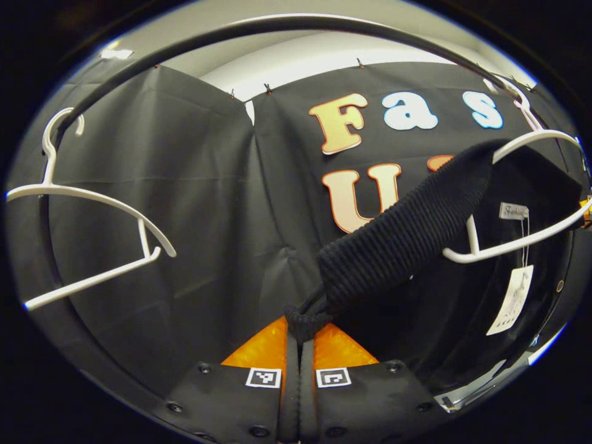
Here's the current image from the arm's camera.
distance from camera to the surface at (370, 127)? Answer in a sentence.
It's 74.5 centimetres away.
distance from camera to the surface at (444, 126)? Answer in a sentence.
It's 57.6 centimetres away.
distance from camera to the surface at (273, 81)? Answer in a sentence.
It's 102.4 centimetres away.
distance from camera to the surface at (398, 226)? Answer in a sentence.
It's 10.2 centimetres away.
